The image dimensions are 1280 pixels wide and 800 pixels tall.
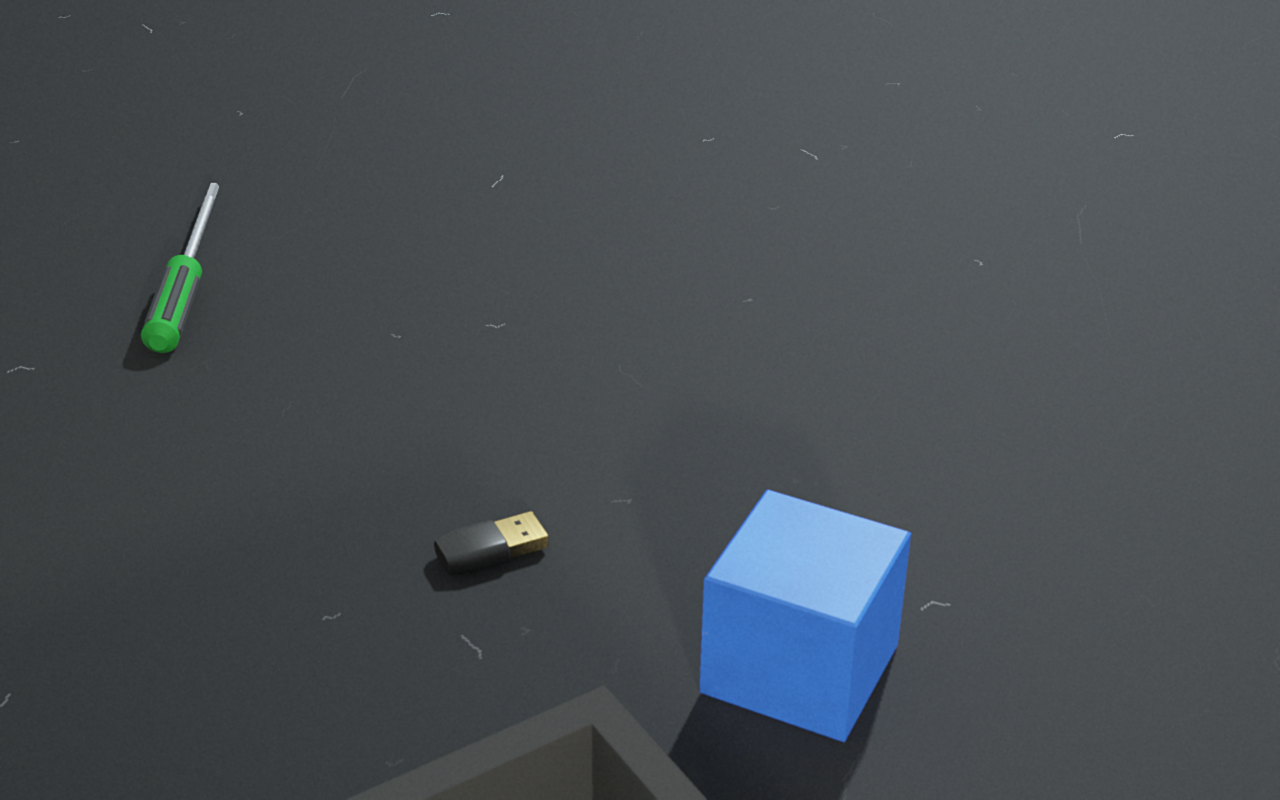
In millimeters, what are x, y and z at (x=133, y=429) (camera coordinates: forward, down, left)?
(574, 9, 154)

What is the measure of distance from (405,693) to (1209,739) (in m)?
0.203

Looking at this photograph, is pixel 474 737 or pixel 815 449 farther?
pixel 815 449

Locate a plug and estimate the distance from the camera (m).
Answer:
[489, 543], 0.520 m

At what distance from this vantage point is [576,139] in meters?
0.732

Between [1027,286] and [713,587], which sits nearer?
[713,587]

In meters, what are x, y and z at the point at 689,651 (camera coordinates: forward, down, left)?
(0.496, 0.066, -0.013)

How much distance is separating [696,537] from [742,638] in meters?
0.072

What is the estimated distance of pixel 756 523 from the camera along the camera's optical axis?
477mm

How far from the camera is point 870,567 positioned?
0.464m

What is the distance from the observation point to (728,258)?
660 mm

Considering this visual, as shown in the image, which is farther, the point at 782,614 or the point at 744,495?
the point at 744,495

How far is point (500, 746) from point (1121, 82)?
1.675 ft

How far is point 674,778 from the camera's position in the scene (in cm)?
35.8

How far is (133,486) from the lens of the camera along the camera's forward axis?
551 mm

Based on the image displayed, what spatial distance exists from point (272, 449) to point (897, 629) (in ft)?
0.648

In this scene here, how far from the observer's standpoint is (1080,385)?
598 mm

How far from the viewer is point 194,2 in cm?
83.4
